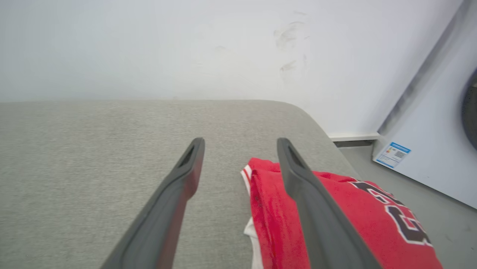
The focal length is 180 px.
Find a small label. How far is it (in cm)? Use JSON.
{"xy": [393, 154], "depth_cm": 72.5}
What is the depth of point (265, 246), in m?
0.17
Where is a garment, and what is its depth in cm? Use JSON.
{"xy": [354, 209], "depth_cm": 19.1}
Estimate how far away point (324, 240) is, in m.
0.06
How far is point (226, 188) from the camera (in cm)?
22.5
